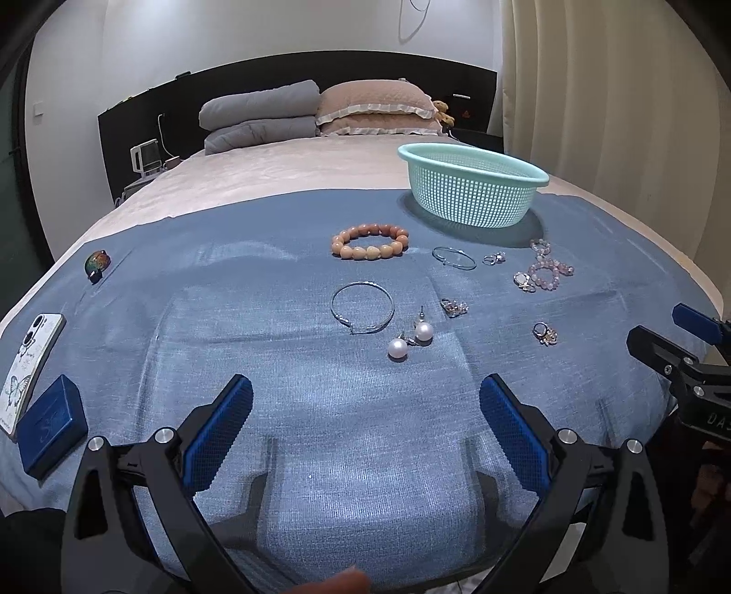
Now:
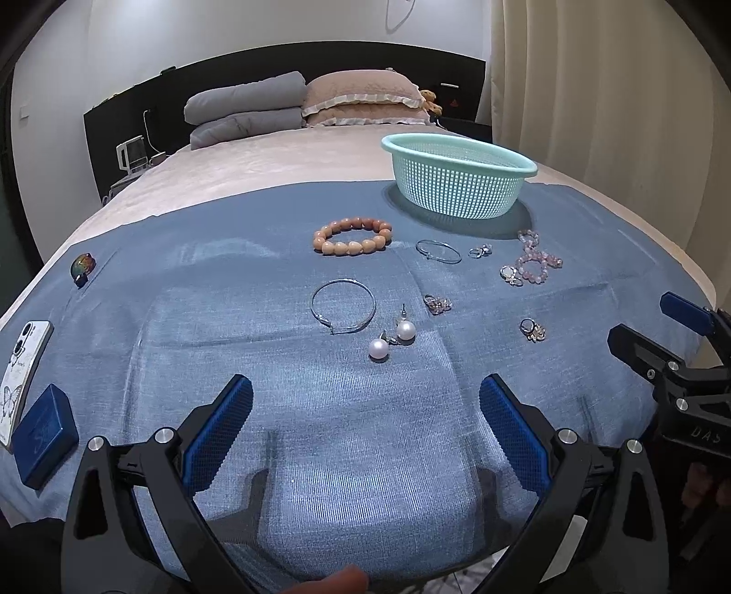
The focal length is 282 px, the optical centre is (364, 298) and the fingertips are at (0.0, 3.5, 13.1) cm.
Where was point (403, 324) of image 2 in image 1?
[421, 326]
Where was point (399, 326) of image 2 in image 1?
[418, 327]
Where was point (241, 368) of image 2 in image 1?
[260, 365]
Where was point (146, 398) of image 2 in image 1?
[161, 392]
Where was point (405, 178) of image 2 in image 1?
[420, 186]
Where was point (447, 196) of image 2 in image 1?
[462, 205]
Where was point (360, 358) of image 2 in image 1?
[380, 357]
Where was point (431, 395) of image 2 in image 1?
[448, 394]
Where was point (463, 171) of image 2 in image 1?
[477, 180]
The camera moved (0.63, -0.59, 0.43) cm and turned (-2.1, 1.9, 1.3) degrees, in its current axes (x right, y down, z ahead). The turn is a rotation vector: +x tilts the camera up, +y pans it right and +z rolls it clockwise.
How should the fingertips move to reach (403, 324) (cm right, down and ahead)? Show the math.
In image 1: (421, 326)
Lens distortion: too large to triangulate
Depth by eye ≈ 17.1 cm
Right of the camera = (x − centre x) × depth / focal length = (403 − 364) × 17.1 / 282 = 2.4 cm
Down from the camera = (y − centre y) × depth / focal length = (324 − 298) × 17.1 / 282 = 1.6 cm
From the fingertips = (right, down, depth) − fingertips = (2.4, 1.6, 17.1) − (0.0, 3.5, 13.1) = (2.4, -1.9, 4.0) cm
Between the fingers? no
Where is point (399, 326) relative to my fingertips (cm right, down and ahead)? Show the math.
In image 1: (418, 327)
Lens distortion: too large to triangulate
Depth by eye ≈ 17.2 cm
Right of the camera = (x − centre x) × depth / focal length = (399 − 364) × 17.2 / 282 = 2.1 cm
Down from the camera = (y − centre y) × depth / focal length = (326 − 298) × 17.2 / 282 = 1.7 cm
From the fingertips = (right, down, depth) − fingertips = (2.1, 1.7, 17.2) − (0.0, 3.5, 13.1) = (2.1, -1.8, 4.1) cm
Between the fingers? no
